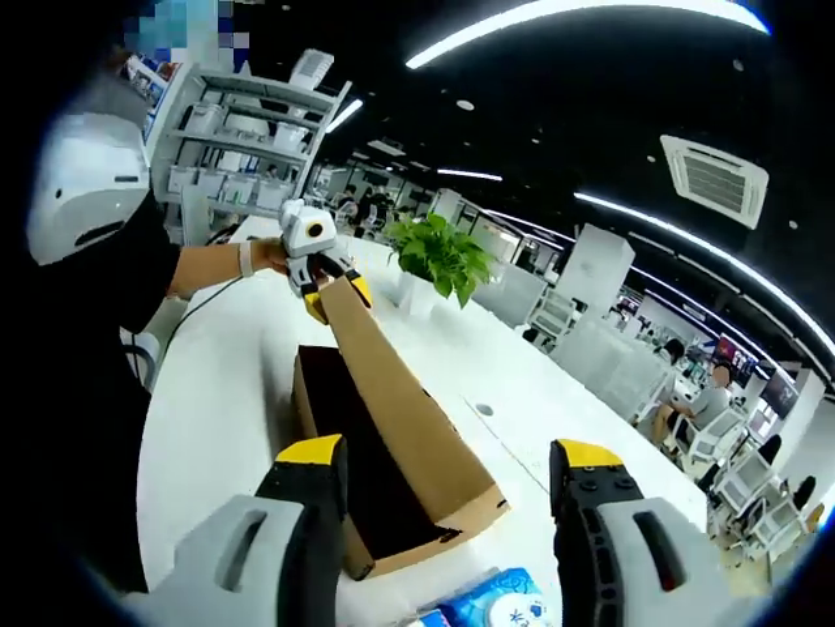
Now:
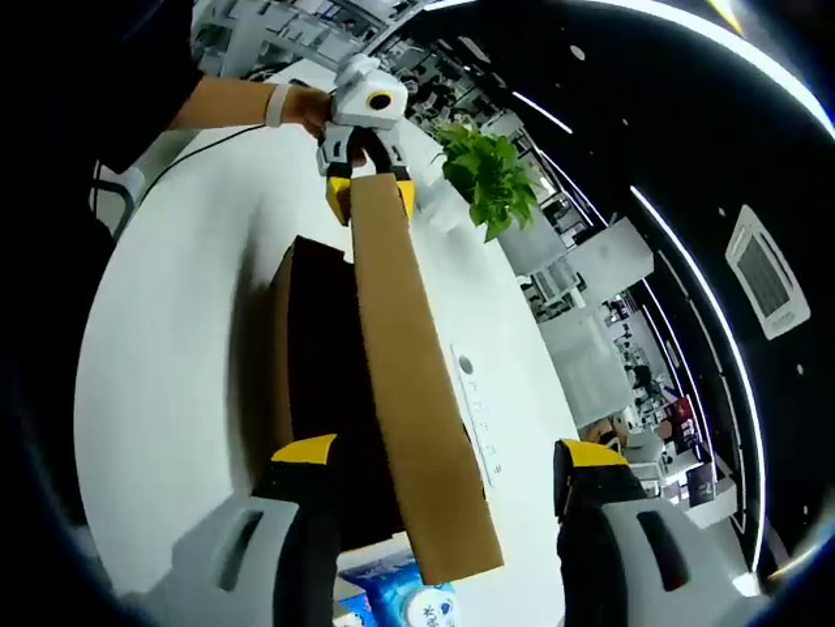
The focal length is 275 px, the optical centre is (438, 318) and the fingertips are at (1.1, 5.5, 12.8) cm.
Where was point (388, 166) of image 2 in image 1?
[342, 273]
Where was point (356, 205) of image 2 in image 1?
[328, 307]
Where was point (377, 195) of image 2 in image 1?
[339, 294]
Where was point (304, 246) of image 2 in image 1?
[307, 351]
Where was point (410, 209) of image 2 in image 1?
[373, 299]
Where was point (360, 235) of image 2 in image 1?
[337, 327]
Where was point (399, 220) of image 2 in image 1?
[360, 305]
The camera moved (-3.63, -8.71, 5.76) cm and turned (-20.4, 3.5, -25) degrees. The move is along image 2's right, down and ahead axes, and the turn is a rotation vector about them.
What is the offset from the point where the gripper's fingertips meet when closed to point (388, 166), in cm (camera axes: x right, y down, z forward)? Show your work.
Match in image 1: (342, 273)
Lens distortion: too large to triangulate
Estimated depth ≈ 26.4 cm
Right of the camera ≈ -5.5 cm
Down from the camera ≈ -16.6 cm
Offset = (right, down, depth) − fingertips = (-5.5, -16.6, 26.4) − (1.1, 5.5, 12.8) = (-6.6, -22.1, 13.6) cm
Between the fingers? no
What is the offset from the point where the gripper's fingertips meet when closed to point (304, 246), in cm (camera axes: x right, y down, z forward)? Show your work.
Match in image 1: (307, 351)
Lens distortion: large, but it mostly cancels out here
Corrected for the turn = (307, 351) rotated by (20.4, -3.5, 25) degrees = (298, 185)
Disparity in y = 185 − 246 = -61 px
Pixels from centre = 185 − 318 = -133 px
Depth = (focal length × move down − pixels from centre × move ahead) ÷ disparity = (275 × (-8.71) − (-133) × 5.76) ÷ (-61) = (-2395.25 − (-766.08)) ÷ (-61) = -1629.17 ÷ (-61) = 26.7 cm
Right of the camera ≈ -14.5 cm
Down from the camera ≈ -7.9 cm
Offset = (right, down, depth) − fingertips = (-14.5, -7.9, 26.7) − (1.1, 5.5, 12.8) = (-15.6, -13.4, 13.9) cm
Between the fingers? no
